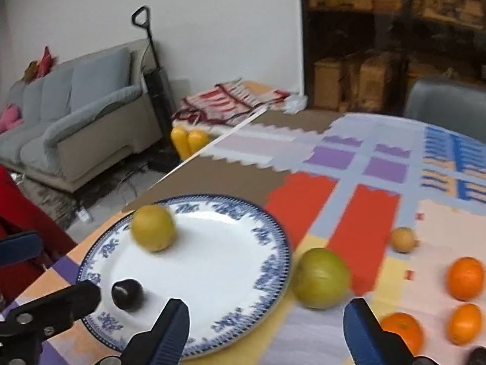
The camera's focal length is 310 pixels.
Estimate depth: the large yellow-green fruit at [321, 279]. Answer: 0.222 m
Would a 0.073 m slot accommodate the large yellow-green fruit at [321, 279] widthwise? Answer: Yes
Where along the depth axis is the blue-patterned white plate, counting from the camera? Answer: 0.286 m
